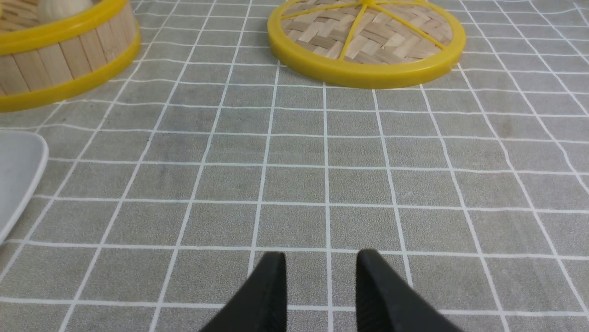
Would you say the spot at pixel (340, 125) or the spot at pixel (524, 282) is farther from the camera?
the spot at pixel (340, 125)
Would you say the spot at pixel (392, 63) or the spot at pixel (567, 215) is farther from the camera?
the spot at pixel (392, 63)
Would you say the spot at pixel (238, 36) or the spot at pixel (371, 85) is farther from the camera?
the spot at pixel (238, 36)
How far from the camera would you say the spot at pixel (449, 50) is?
43.9 centimeters
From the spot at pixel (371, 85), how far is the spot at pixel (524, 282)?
22.9 centimeters
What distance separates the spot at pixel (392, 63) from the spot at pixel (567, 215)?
20.7 centimeters
